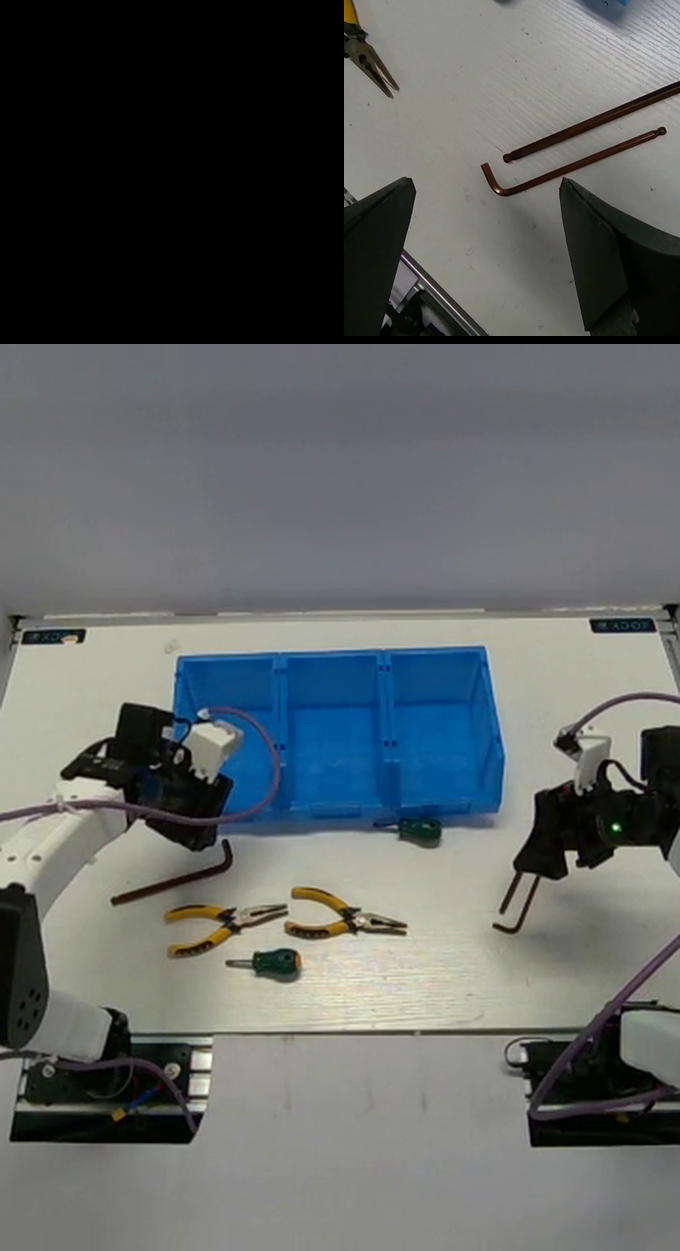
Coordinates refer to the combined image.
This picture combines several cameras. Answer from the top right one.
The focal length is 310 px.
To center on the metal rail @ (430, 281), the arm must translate left.
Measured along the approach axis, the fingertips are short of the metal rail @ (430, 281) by 1.6 cm.
